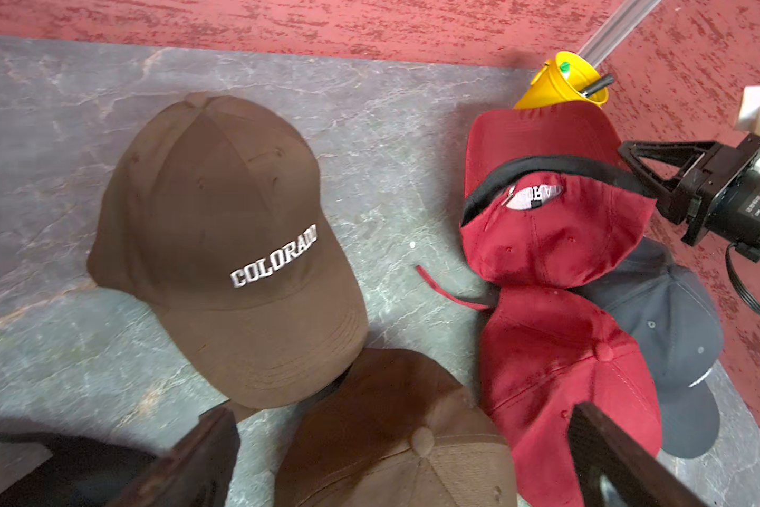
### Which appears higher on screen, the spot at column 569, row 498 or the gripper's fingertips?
the gripper's fingertips

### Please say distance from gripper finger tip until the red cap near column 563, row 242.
38.4 cm

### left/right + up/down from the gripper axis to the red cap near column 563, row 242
19.2 cm to the right, 12.5 cm down

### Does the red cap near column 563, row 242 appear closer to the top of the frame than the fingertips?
yes

